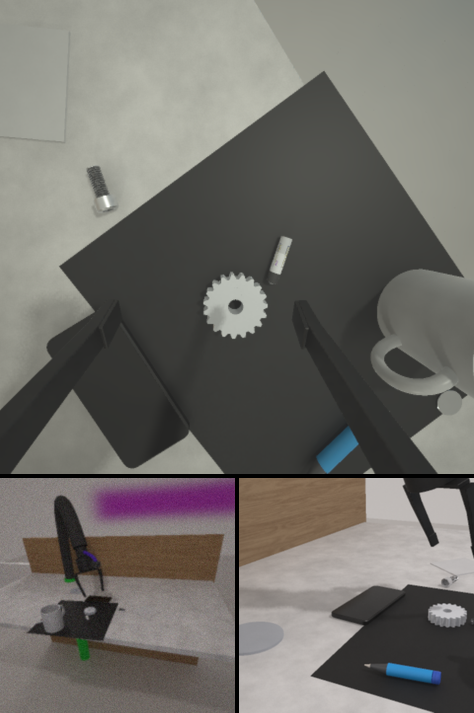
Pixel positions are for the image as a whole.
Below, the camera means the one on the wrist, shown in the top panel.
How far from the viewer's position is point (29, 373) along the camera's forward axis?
233mm

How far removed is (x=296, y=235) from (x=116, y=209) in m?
0.167

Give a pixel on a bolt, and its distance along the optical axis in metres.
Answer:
(101, 190), 0.218 metres

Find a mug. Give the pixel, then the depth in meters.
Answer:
(454,335), 0.178 meters

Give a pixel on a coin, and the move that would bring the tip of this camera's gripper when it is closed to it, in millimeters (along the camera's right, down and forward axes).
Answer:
(448, 402), offset (226, 124, 125)

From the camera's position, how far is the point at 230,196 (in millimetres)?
240

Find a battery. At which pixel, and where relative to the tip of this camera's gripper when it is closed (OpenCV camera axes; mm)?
[278, 260], offset (54, -19, 95)

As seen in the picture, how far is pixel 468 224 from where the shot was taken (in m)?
1.103

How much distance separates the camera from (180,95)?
0.763 feet

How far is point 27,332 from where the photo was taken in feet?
0.757

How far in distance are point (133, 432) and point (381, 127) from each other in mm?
1222

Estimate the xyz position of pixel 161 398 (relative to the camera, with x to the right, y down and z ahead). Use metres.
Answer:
(-0.070, 0.148, 0.235)

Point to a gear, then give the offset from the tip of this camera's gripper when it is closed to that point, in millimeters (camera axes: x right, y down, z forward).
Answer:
(235, 316), offset (15, 31, 90)

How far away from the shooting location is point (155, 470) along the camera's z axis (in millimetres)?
247

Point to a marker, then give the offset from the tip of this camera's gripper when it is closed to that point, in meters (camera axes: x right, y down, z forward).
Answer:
(334, 452), offset (0.107, 0.163, 0.106)

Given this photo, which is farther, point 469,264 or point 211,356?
point 469,264

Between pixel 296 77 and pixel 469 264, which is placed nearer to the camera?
pixel 296 77

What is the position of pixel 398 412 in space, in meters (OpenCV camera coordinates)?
(0.160, 0.173, 0.265)

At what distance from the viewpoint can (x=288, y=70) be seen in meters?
0.240

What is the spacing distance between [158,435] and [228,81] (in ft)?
1.091

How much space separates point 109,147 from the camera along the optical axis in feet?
0.752

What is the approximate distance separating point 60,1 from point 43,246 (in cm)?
21.7

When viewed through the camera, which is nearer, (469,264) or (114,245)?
(114,245)
